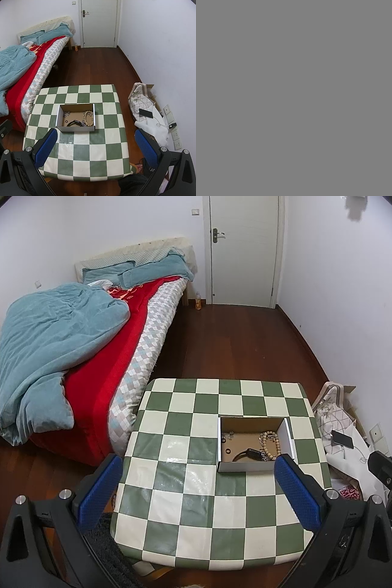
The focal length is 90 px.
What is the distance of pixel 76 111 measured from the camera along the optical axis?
0.498 m

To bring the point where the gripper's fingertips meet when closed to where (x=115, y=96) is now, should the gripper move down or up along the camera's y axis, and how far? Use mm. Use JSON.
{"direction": "up", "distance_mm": 49}

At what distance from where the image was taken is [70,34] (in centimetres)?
155.1

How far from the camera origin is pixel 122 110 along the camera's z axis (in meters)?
1.030

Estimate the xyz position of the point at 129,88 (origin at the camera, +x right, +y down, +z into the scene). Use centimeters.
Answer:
(44.7, -14.0, 126.5)

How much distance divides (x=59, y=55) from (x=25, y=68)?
1.425 m

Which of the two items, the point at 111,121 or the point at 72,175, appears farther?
the point at 111,121

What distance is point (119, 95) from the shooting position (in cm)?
117.0

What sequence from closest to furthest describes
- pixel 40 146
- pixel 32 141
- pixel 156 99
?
pixel 40 146 < pixel 32 141 < pixel 156 99

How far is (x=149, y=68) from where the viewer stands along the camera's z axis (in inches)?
39.28

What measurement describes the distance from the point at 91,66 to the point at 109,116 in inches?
50.50

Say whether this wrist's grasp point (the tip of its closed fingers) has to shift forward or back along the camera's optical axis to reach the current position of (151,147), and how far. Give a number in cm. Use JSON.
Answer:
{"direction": "back", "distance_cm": 5.9}

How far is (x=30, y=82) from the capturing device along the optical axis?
622mm

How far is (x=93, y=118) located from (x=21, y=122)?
56.2 cm

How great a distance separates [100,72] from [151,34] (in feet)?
3.193

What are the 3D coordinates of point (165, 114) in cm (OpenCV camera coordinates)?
(66.8, 15.0, 72.7)

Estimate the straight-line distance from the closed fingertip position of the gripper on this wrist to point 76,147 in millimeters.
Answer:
332

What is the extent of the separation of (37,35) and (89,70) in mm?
1624

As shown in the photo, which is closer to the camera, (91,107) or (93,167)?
(93,167)

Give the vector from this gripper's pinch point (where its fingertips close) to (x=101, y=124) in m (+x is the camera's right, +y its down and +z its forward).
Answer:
(0.018, 0.091, 0.336)

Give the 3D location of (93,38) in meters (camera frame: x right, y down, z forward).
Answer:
(-0.102, -1.473, 1.981)

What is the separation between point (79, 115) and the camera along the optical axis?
0.489 metres

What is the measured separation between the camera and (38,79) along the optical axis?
68.7 cm

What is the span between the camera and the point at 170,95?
2.215 feet

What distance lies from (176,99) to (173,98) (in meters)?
0.035

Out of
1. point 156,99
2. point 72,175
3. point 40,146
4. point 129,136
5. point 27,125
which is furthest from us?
point 156,99

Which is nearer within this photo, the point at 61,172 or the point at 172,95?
the point at 61,172
